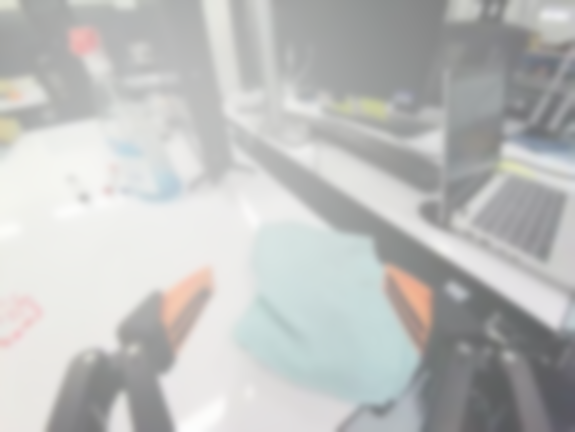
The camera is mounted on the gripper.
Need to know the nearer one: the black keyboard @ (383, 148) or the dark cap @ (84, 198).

the dark cap

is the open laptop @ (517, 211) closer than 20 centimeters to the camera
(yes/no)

no

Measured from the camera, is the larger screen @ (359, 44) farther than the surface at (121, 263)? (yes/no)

yes

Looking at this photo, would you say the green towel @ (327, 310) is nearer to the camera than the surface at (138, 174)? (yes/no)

yes

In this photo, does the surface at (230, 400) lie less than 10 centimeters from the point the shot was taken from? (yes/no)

no

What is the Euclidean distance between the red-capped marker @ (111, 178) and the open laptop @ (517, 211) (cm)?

80.4 centimeters

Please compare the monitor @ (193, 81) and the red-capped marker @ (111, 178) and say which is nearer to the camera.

the monitor

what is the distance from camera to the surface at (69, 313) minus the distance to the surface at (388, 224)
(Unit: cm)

-12.1 centimeters

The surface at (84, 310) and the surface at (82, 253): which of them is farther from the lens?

the surface at (82, 253)

